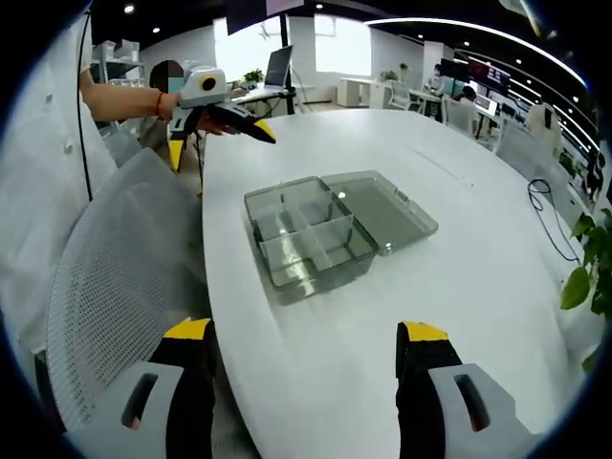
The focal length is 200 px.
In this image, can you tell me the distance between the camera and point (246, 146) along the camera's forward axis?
1.738ft

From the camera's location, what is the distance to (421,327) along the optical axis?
4.63 inches

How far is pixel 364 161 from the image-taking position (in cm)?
43.4

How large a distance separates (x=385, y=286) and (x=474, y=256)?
0.171 meters

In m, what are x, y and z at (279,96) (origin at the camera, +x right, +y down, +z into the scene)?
(-0.119, -0.610, 0.740)

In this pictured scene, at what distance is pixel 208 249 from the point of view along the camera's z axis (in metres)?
0.268

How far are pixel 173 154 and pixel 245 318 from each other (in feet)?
0.710

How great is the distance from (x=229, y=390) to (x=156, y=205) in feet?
0.895

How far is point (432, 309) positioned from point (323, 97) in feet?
17.465

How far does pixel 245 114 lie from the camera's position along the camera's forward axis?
27.0cm

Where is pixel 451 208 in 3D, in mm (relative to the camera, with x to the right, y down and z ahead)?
(276, -48, 312)

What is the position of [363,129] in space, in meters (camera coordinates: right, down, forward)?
(0.196, -0.359, 0.610)

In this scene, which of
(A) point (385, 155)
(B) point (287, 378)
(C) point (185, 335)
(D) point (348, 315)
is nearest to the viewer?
(C) point (185, 335)

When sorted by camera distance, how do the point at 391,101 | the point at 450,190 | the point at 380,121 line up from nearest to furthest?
the point at 450,190, the point at 380,121, the point at 391,101

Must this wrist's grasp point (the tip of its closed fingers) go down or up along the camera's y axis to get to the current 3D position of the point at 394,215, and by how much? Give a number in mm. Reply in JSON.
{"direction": "up", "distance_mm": 88}

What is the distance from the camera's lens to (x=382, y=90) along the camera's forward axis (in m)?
2.796

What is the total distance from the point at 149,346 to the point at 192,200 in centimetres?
28.4

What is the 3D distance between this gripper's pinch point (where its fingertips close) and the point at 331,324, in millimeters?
76

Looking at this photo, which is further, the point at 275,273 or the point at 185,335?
the point at 275,273

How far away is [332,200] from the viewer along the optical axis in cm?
27.2

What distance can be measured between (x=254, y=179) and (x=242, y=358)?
327 millimetres

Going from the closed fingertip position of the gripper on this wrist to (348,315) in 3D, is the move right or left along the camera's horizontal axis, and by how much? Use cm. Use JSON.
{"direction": "right", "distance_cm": 4.0}

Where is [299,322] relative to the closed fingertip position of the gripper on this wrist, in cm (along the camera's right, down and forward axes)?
(-1.1, 2.9, 6.9)

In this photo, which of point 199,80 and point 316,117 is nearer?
point 199,80

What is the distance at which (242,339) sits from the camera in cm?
18.0

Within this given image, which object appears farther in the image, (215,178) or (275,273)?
(215,178)

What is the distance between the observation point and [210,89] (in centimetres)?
21.8
